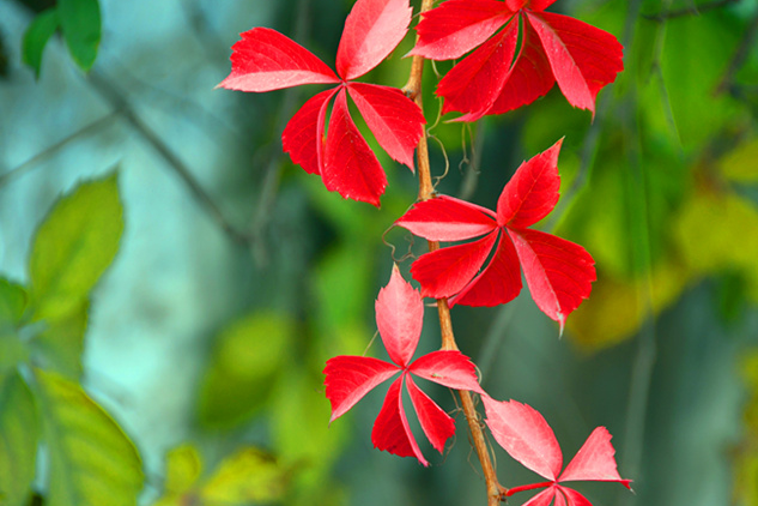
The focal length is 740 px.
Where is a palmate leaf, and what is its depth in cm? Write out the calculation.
Position in the image: (371, 100)
Opposite edges: (347, 16), (371, 203)
Size in the image = √((371 − 347)² + (203 − 16)²) = 189 px
Actual size ≈ 6.2 cm
Distance from the camera = focal length × actual size ÷ size in the image = 740 × 6.2 ÷ 189 = 24.3 cm
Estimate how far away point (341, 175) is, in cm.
24.6
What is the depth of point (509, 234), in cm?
25.0
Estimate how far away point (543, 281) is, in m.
0.248
